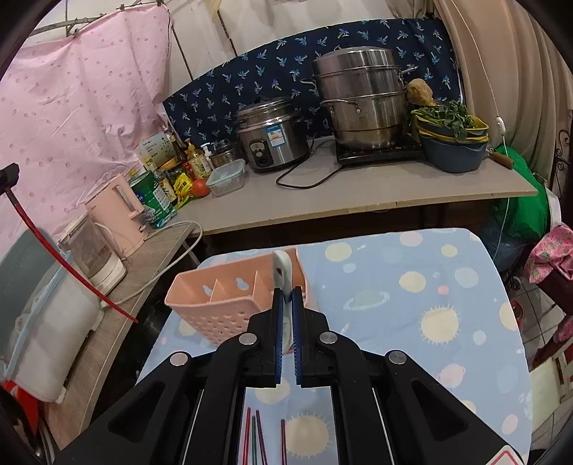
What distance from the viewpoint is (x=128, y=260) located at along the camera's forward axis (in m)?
0.588

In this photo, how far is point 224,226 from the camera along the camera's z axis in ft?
1.973

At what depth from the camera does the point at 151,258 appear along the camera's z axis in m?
0.541

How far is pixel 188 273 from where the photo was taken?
0.297m

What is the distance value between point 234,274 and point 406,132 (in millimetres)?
675

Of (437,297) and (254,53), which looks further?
(254,53)

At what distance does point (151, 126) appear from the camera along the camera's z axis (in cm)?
88.5

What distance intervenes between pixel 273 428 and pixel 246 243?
53.2 cm

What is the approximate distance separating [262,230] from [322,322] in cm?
56.4

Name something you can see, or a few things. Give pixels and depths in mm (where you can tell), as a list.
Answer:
- red chopstick [60, 260]
- steel steamer pot [362, 96]: 481 mm
- grey counter [358, 197]: 512 mm
- blue planet-print tablecloth [411, 304]: 293 mm
- white flat utensil [282, 273]
- holder [222, 300]

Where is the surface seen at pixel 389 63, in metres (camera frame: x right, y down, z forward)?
(0.279, -0.488, 0.418)

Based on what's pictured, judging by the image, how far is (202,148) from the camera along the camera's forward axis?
1002 millimetres

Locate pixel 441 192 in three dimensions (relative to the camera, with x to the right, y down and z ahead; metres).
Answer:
(0.371, -0.116, 0.434)

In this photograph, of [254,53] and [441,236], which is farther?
[254,53]

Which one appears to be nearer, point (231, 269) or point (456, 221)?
point (231, 269)

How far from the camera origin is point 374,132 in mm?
557

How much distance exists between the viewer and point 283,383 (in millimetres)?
266

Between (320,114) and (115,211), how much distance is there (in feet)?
3.038
